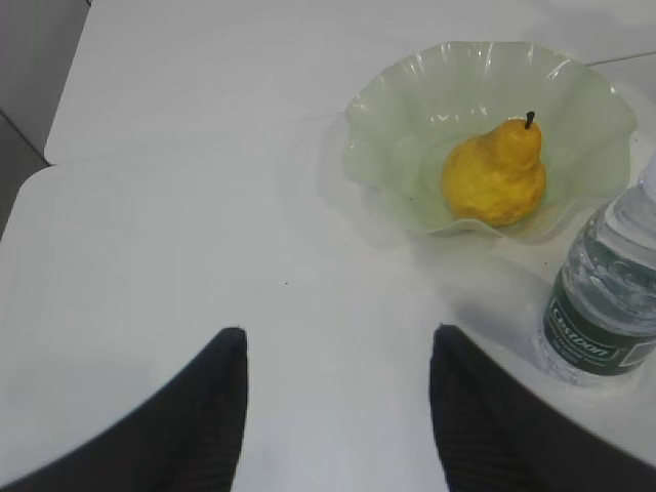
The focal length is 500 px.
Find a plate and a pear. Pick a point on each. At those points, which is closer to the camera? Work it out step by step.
Plate: pixel (410, 91), depth ≈ 45.8 cm
Pear: pixel (494, 173), depth ≈ 34.9 cm
Depths: 34.9 < 45.8
Closer to the camera: pear
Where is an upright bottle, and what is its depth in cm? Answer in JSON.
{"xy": [605, 298], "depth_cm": 23.8}
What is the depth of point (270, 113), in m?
0.520
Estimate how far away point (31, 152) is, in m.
1.215
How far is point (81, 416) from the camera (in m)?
0.352
